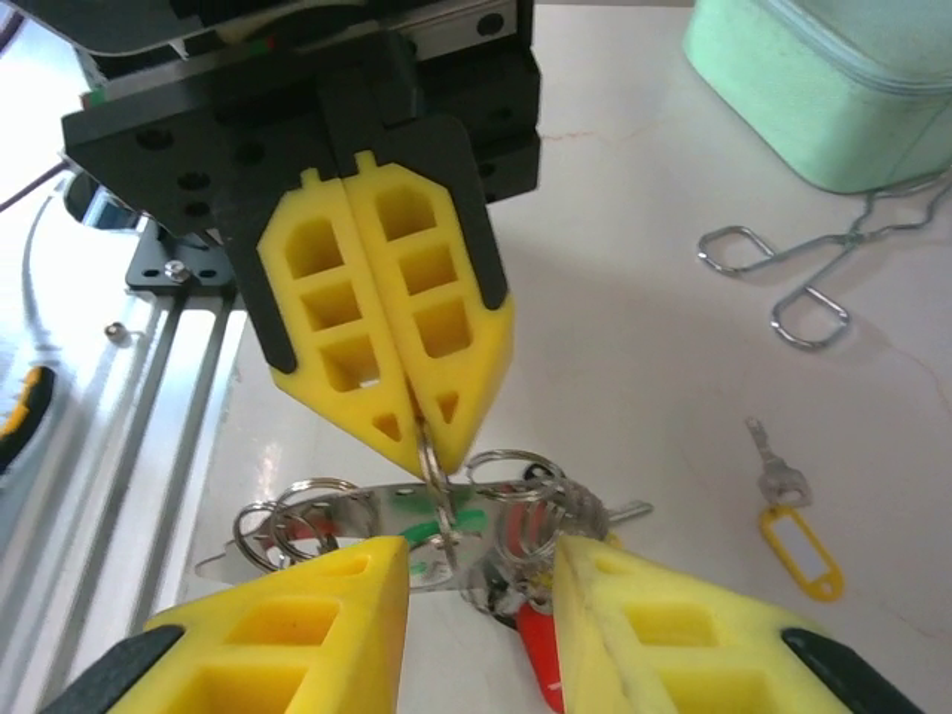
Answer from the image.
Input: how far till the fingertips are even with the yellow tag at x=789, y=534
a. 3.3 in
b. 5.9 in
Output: b. 5.9 in
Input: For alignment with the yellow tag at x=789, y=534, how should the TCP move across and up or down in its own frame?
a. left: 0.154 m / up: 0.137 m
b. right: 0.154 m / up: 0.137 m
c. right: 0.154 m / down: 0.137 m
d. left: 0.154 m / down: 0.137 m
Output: c. right: 0.154 m / down: 0.137 m
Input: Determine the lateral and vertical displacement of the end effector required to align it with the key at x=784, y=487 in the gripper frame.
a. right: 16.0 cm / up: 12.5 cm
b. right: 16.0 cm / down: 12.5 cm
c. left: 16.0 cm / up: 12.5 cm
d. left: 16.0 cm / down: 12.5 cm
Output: b. right: 16.0 cm / down: 12.5 cm
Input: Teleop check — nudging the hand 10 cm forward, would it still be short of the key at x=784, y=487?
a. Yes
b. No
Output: a. Yes
